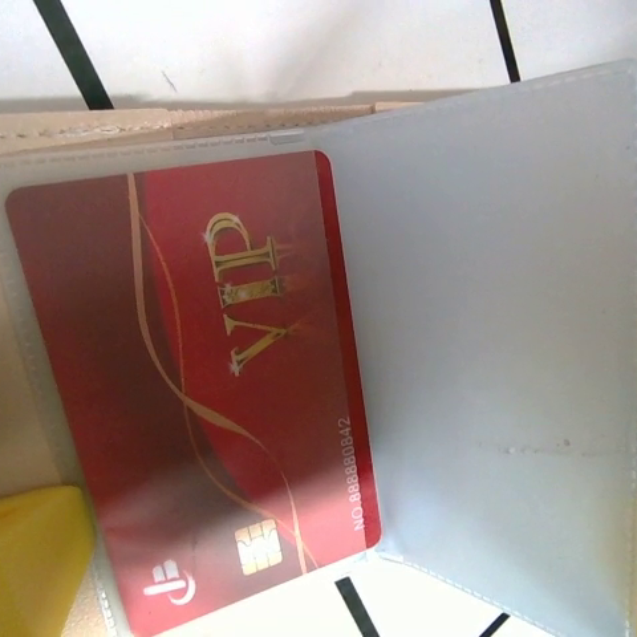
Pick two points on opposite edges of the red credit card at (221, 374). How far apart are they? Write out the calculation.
Actual size ~ 8.6 cm
Edge pixels: (163, 170), (280, 581)
Size in the image = sqrt((280 - 163)**2 + (581 - 170)**2) = 427 px
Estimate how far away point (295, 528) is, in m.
0.11
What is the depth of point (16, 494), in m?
0.09
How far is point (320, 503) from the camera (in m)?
0.11
